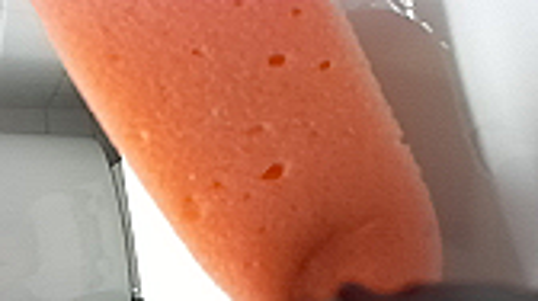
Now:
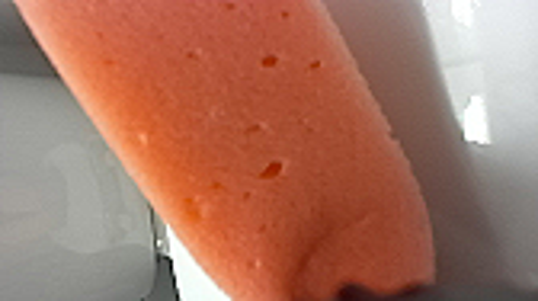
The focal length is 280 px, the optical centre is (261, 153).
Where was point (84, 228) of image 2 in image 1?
[62, 275]
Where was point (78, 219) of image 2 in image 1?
[57, 266]
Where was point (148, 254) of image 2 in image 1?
[125, 298]
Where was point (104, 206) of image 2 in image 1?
[82, 253]
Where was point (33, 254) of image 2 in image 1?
out of view
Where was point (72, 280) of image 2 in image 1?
out of view
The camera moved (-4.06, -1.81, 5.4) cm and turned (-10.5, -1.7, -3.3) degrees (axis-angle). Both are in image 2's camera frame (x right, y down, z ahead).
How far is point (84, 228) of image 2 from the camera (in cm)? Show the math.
Match in image 1: (62, 275)
Lens distortion: small
Without the rotation = (62, 275) rotated by (10.5, 1.7, 3.3) degrees = (80, 206)
Shift in y = 206 − 228 = -22 px
Pixels from centre = 206 − 153 = 53 px
Depth = (focal length × move down − pixels from centre × move ahead) ÷ shift = (280 × (-1.81) − 53 × 5.4) ÷ (-22) = (-506.8 − 286.2) ÷ (-22) = -793 ÷ (-22) = 36.0 cm
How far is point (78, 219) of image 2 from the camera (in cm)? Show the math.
Match in image 1: (57, 266)
Lens distortion: small
Without the rotation = (57, 266) rotated by (10.5, 1.7, 3.3) degrees = (75, 198)
Shift in y = 198 − 219 = -21 px
Pixels from centre = 198 − 153 = 45 px
Depth = (focal length × move down − pixels from centre × move ahead) ÷ shift = (280 × (-1.81) − 45 × 5.4) ÷ (-21) = (-506.8 − 243) ÷ (-21) = -749.8 ÷ (-21) = 35.7 cm
